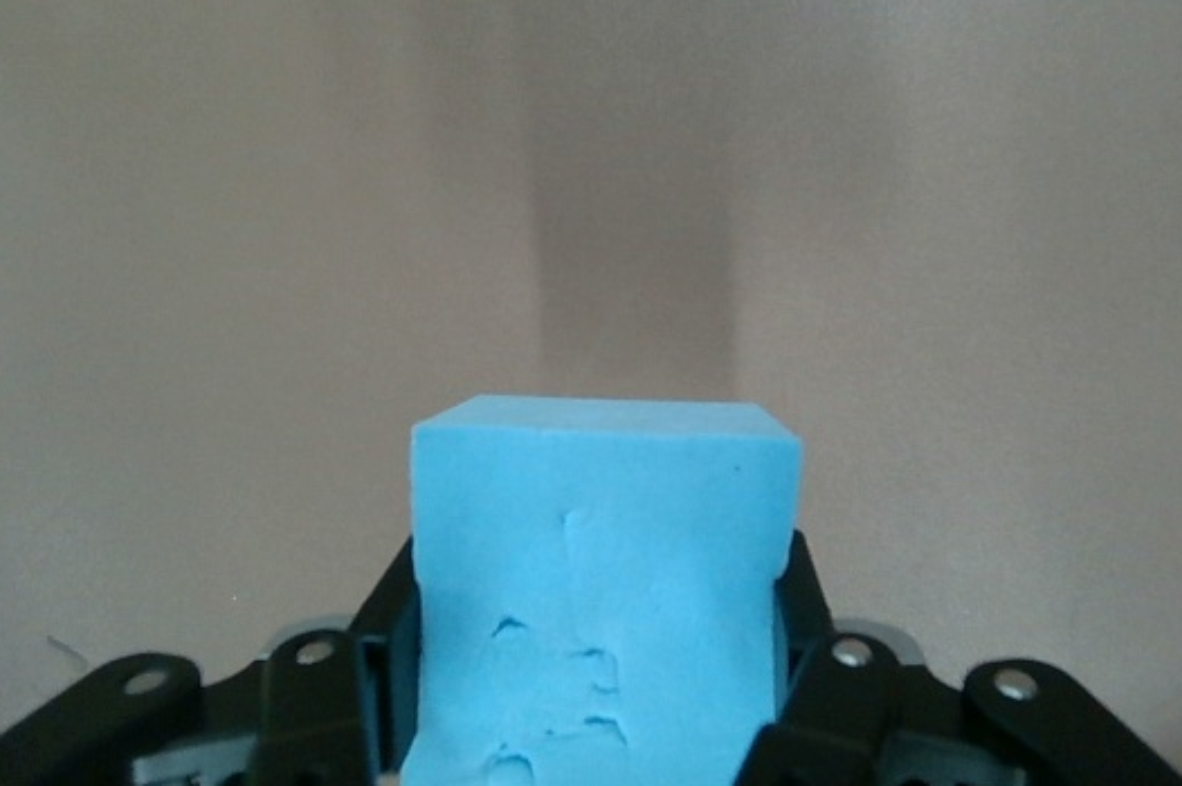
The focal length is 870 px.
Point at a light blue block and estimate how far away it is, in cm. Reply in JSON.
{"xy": [601, 540], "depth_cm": 13.5}
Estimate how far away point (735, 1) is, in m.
0.270
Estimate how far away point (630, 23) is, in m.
0.277
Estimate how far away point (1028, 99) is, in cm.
25.5
